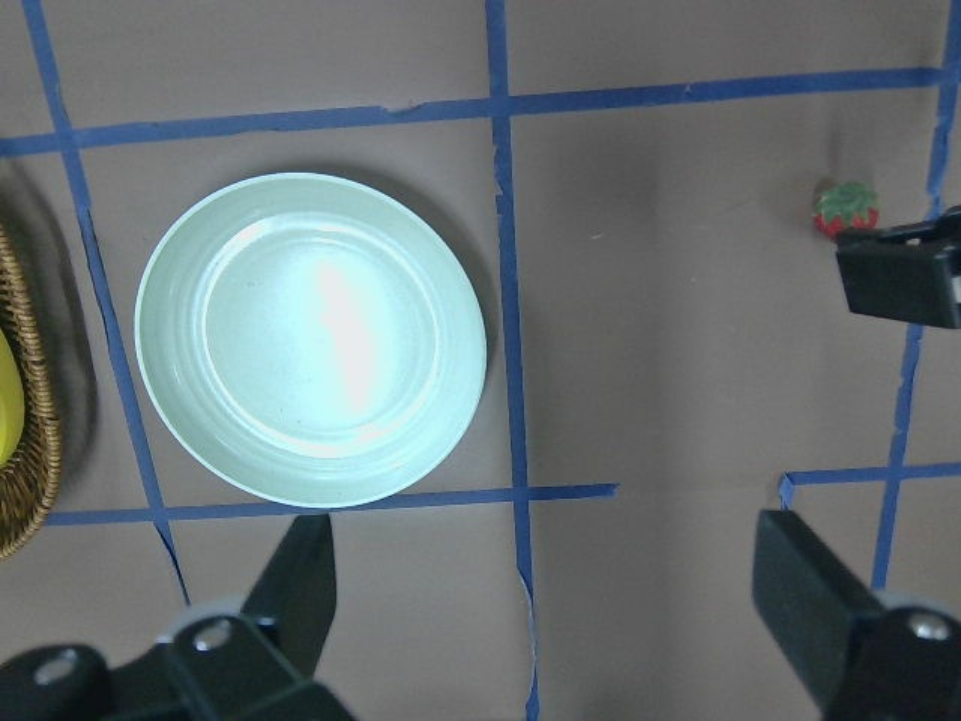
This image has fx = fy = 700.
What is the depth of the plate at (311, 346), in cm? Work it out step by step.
Actual size ≈ 19.5 cm
Edges: (135, 340), (484, 340)
Apparent size = 484 - 135 = 349 px
Distance from the camera = focal length · actual size / apparent size = 700 · 19.5 / 349 = 39.1 cm
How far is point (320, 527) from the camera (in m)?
0.14
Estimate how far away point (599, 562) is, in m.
0.47
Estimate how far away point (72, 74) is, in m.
0.37
